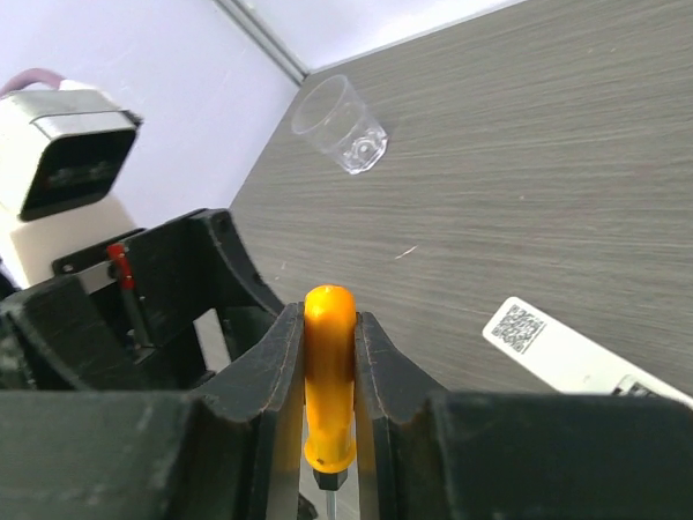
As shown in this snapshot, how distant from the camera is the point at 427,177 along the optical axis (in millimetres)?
460

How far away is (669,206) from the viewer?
0.29 metres

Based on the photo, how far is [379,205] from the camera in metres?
0.49

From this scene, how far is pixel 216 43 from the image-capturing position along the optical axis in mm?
767

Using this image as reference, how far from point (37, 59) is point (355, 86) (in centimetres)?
44.4

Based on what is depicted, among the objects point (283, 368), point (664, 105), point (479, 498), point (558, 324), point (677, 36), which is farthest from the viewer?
point (677, 36)

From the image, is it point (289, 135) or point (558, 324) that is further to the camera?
point (289, 135)

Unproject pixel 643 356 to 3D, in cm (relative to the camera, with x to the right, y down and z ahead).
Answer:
(17.0, 5.5, 25.8)

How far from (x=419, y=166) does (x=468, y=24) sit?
0.22m

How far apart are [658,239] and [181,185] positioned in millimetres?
682

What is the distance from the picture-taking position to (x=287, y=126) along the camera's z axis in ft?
2.50

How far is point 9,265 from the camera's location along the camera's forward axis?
0.16 metres

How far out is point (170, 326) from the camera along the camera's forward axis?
19.8cm

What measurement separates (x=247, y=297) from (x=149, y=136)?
24.05 inches

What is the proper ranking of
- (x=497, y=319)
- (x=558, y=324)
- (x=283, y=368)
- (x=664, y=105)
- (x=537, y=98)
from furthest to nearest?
(x=537, y=98) > (x=664, y=105) > (x=497, y=319) > (x=558, y=324) > (x=283, y=368)

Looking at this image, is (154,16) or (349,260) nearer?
(349,260)

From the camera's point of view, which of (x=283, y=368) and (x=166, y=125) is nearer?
(x=283, y=368)

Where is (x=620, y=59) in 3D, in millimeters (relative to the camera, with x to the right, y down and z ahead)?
(227, -166, 375)

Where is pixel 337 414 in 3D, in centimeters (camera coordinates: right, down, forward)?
(-0.3, 4.9, 14.3)

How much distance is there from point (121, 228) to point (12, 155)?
0.05 metres

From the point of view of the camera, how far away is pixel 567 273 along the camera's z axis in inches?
12.34

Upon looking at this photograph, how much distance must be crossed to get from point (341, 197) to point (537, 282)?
28.1 cm

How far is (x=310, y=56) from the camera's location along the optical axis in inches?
32.41
